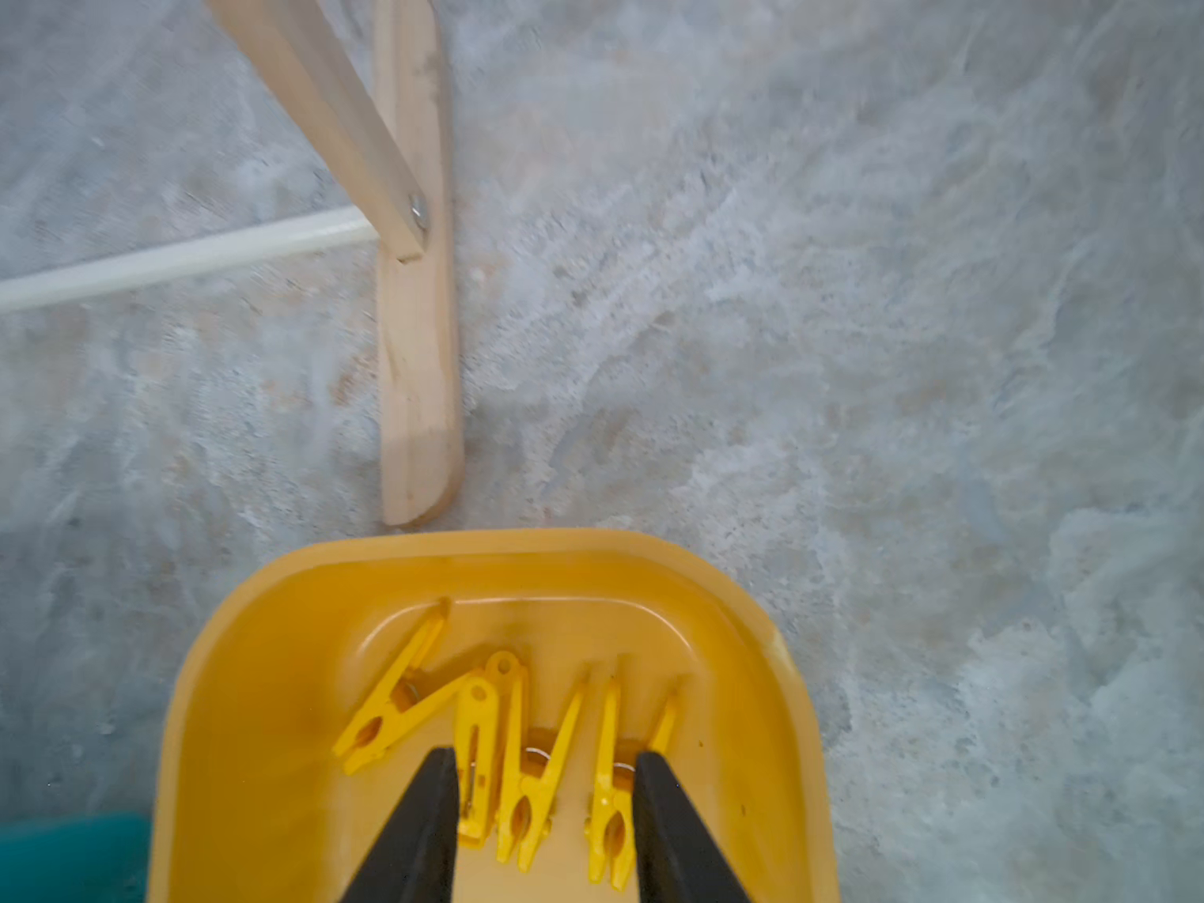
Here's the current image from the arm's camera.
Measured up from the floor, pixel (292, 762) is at 2.7 centimetres.
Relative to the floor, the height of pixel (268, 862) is 3.4 centimetres.
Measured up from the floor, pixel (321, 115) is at 7.8 centimetres.
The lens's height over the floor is 19.7 centimetres.
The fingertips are 9.7 centimetres off the floor.
